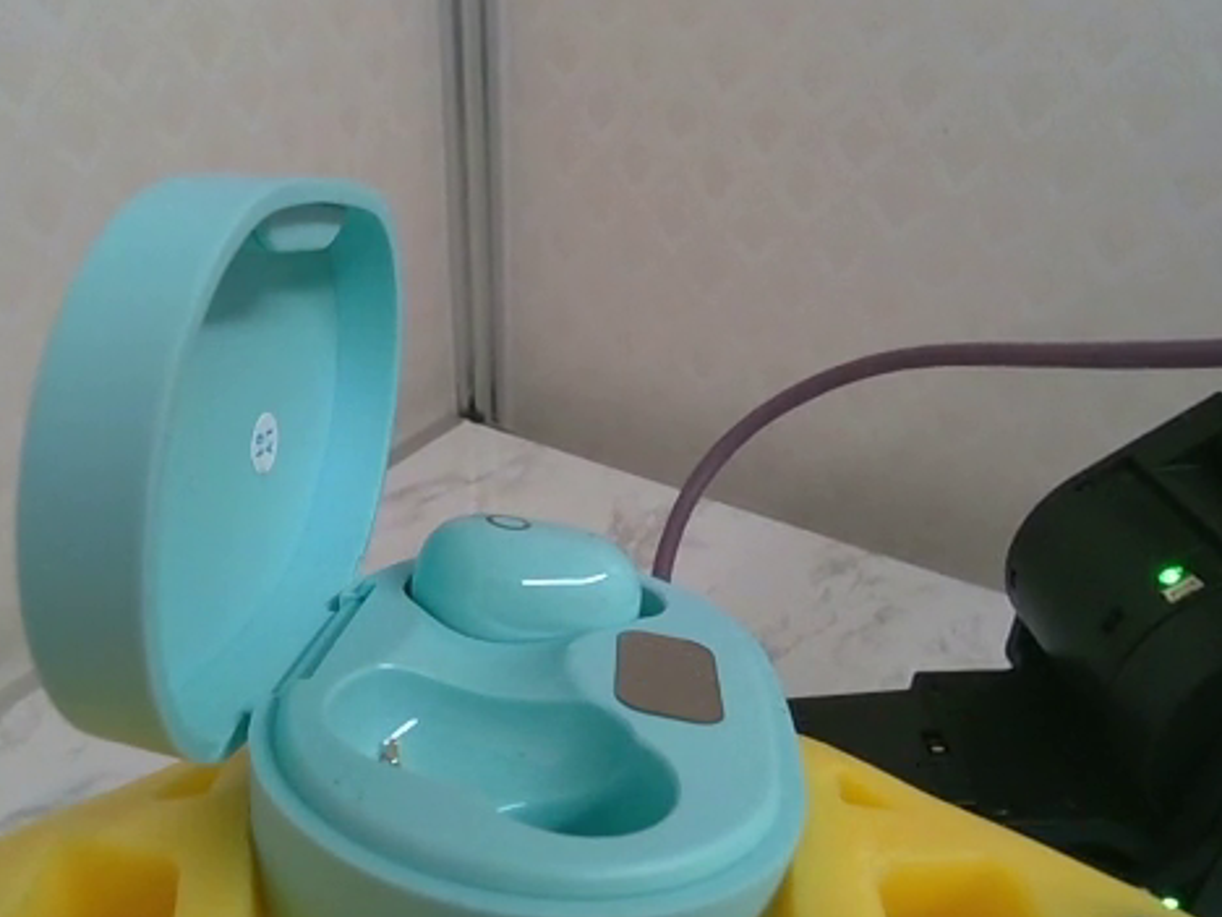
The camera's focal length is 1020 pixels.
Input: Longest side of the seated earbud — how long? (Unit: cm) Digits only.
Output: 2.1
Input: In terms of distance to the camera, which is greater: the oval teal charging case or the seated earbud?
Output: seated earbud
